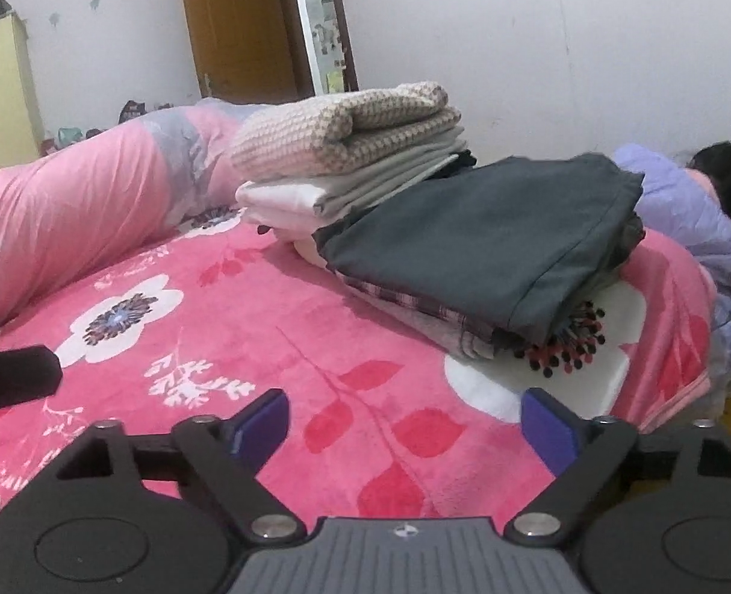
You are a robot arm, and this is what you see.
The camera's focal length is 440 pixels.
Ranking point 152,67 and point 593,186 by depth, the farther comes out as point 152,67.
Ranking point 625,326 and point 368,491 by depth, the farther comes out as point 625,326.
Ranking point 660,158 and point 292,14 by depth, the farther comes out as point 292,14.
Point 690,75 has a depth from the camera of 76 centimetres.
